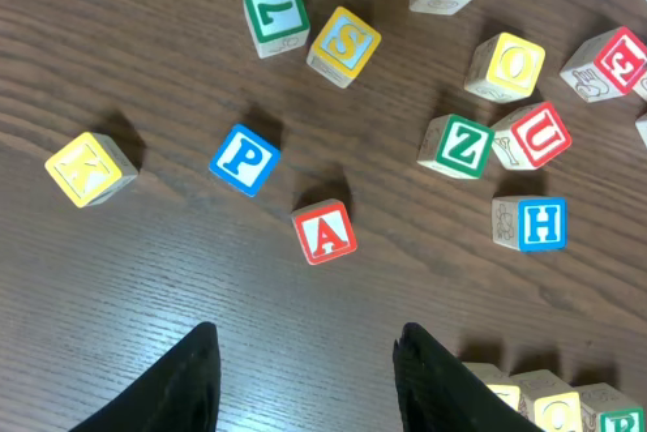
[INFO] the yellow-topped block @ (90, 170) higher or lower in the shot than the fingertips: higher
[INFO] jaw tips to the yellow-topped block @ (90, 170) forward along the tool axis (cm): 14
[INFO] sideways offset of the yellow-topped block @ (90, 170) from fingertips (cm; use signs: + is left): 11
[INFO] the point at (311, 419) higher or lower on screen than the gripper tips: lower
